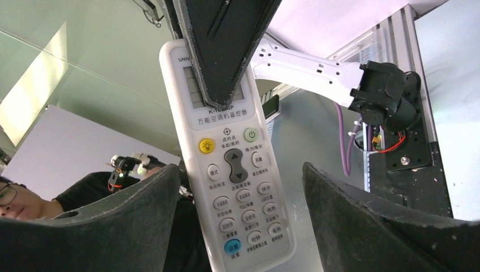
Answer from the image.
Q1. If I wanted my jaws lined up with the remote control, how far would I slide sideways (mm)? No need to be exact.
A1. For the remote control: 8 millimetres left.

